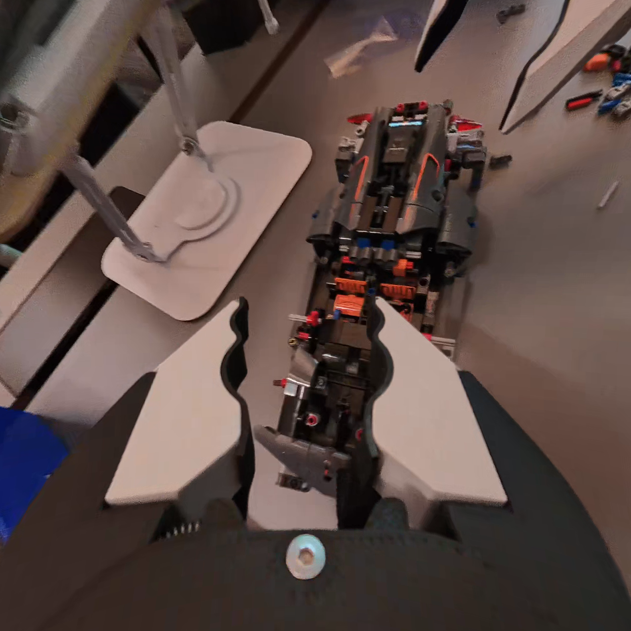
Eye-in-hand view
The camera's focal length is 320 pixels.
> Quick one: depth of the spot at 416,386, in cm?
8.6 cm
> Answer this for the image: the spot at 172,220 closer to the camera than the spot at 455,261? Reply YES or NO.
NO
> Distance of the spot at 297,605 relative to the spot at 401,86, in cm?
41.8 cm
